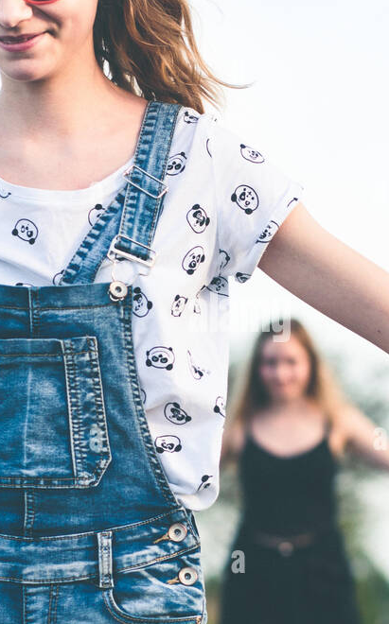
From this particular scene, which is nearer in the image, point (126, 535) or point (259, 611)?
point (126, 535)

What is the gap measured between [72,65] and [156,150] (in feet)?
0.72

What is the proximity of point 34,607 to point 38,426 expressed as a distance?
0.94ft

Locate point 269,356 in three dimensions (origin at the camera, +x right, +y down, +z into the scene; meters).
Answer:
(0.35, 0.21, 6.79)

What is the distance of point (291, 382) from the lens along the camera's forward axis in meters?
6.72

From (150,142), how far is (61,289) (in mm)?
326

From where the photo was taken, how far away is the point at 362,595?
46.4 m

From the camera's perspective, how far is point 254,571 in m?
6.49

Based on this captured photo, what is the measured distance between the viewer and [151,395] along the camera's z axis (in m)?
2.40

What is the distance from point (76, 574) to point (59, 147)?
732 millimetres

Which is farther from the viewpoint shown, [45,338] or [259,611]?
[259,611]

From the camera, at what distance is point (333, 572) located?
6.48 meters

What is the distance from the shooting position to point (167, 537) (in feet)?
7.78

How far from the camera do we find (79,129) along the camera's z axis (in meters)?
2.55

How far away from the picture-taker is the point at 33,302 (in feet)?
7.84

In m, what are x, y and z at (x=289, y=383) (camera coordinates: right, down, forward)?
(0.43, 0.33, 6.72)

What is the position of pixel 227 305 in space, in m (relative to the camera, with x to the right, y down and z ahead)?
(0.06, -0.01, 2.59)

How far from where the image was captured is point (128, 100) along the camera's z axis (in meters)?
2.65

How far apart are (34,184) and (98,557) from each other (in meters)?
0.64

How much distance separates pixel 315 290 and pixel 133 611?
649mm

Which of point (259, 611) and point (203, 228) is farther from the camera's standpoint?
point (259, 611)
